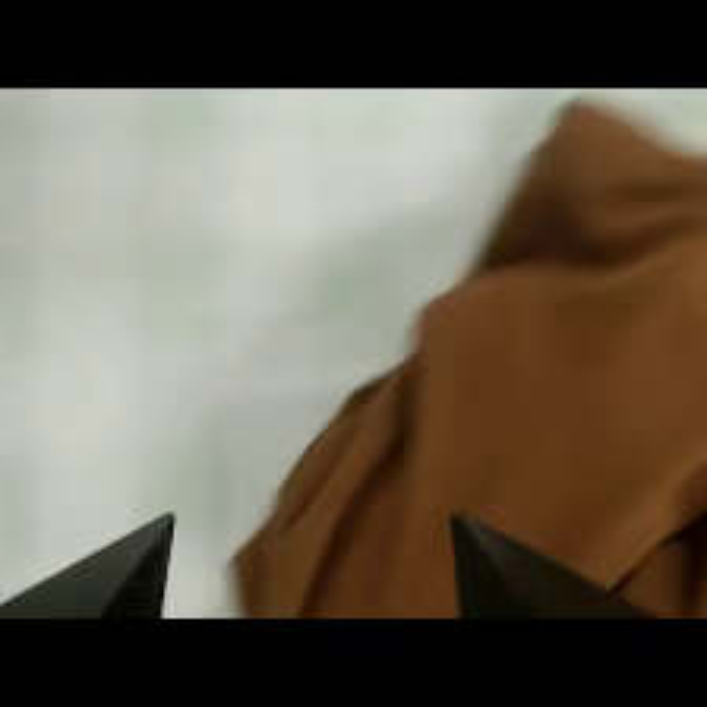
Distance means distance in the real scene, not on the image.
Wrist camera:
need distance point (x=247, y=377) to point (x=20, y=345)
3.8 inches
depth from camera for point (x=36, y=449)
11.8 inches
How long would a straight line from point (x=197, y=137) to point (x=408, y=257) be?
4.2 inches
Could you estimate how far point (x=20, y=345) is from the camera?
12.0 inches
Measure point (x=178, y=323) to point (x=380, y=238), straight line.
3.8 inches
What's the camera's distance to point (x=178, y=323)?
12.4 inches
